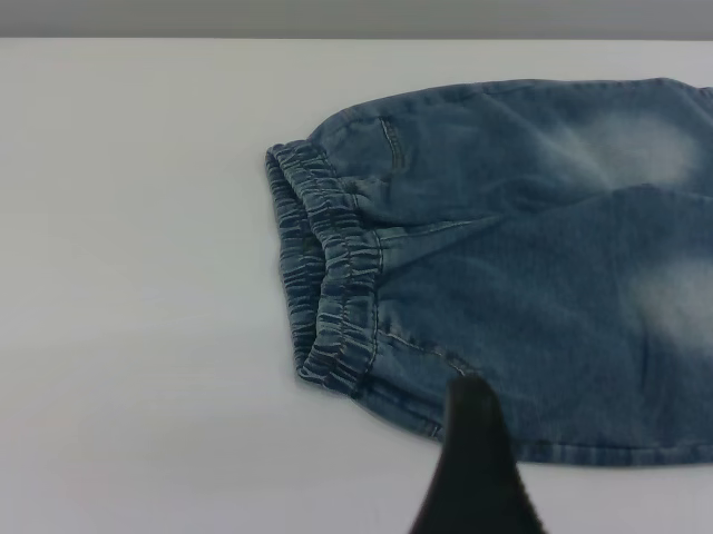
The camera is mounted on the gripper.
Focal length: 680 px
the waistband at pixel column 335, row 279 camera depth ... 505 millimeters.
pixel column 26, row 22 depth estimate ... 722 millimeters.
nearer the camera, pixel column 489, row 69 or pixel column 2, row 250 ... Pixel column 2, row 250.
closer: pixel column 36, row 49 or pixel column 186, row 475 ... Pixel column 186, row 475.
